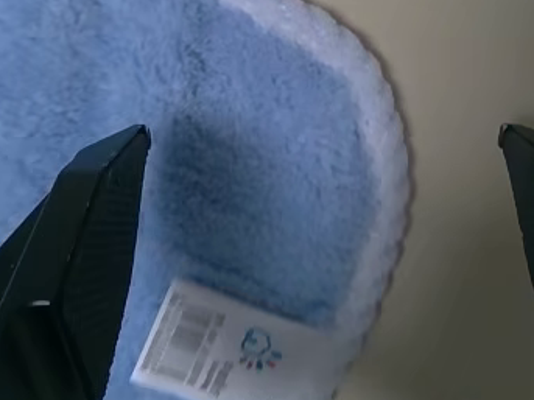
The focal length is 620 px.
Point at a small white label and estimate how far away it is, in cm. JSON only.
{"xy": [235, 347], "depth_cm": 14.2}
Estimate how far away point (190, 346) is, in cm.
14.2
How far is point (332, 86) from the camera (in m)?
0.144
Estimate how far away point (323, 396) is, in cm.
14.2
